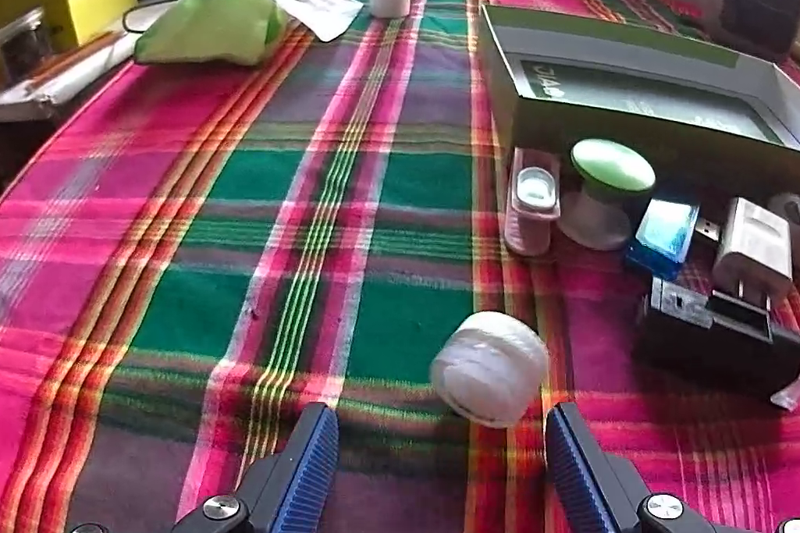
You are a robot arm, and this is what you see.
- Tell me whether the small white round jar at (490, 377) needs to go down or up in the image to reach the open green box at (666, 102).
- Up
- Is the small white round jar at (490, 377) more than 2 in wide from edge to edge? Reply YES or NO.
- NO
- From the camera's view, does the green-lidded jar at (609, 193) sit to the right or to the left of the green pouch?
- Right
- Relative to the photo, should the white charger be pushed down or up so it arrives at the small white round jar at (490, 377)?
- Down
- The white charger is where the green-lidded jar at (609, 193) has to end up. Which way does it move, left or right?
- Right
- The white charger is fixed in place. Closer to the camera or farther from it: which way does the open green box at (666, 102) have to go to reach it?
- Closer
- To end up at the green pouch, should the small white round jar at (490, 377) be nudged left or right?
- Left
